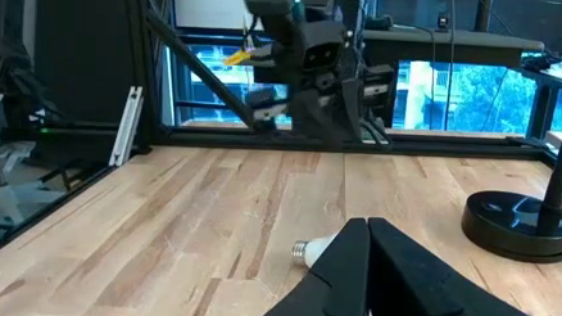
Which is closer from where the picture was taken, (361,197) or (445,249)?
(445,249)

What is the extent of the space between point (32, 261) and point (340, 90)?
14.18 inches

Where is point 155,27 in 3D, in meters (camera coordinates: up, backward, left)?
(0.218, -0.726, 0.207)

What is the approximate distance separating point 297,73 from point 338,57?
5.0 cm

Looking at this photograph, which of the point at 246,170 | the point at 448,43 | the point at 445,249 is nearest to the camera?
the point at 445,249

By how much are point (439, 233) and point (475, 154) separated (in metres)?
0.320

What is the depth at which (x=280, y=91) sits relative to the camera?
18.86 inches

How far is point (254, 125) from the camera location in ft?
1.639

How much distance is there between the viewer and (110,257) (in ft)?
1.456

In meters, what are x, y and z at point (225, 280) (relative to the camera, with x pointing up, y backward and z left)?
(-0.117, -0.402, 0.052)

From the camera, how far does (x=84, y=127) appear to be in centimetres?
84.0

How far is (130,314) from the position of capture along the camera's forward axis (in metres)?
0.361

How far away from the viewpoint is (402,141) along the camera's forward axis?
0.791 meters

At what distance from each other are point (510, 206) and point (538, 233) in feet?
0.190

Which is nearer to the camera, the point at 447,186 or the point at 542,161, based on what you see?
the point at 447,186

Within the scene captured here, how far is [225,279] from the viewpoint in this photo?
0.402m

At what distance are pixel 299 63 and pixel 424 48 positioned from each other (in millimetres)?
649

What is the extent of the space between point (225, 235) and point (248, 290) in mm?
106

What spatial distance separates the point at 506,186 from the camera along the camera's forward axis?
0.599m

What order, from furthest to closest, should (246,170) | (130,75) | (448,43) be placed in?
1. (448,43)
2. (130,75)
3. (246,170)

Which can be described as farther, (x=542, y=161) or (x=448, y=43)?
(x=448, y=43)

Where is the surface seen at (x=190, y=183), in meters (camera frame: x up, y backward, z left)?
(-0.037, -0.629, 0.130)

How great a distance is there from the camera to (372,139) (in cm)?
76.1
